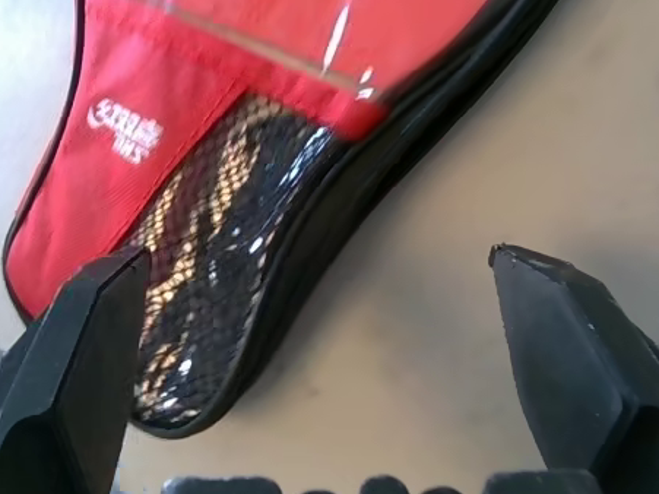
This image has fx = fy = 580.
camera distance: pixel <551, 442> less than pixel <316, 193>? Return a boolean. True
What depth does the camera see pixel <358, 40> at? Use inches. About 6.5 in
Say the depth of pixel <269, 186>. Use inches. About 6.6 in
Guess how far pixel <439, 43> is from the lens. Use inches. About 6.1 in
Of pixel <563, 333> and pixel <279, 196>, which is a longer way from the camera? Pixel <279, 196>
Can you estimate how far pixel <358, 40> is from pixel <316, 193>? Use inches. About 1.8 in
